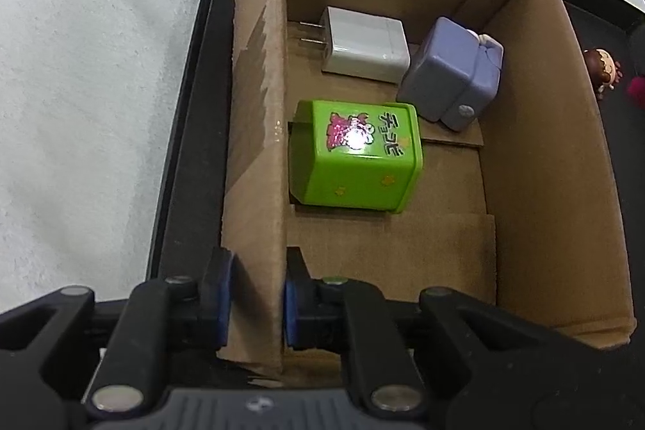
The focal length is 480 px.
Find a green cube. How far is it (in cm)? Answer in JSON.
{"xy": [355, 163], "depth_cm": 18.0}
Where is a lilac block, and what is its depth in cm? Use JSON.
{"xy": [453, 76], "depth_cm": 20.9}
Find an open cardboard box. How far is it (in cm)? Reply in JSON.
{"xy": [256, 114], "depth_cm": 14.5}
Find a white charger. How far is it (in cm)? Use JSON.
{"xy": [366, 41], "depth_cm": 22.6}
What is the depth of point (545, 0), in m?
0.185
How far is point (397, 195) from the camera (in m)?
0.194
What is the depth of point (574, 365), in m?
0.060
